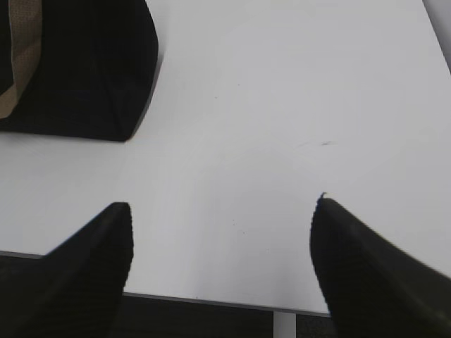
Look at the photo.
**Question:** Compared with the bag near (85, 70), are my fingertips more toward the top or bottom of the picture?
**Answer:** bottom

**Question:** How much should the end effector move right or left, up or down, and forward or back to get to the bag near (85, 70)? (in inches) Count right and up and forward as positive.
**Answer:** [-5.0, 0.4, 9.5]

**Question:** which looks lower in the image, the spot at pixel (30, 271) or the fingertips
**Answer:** the spot at pixel (30, 271)

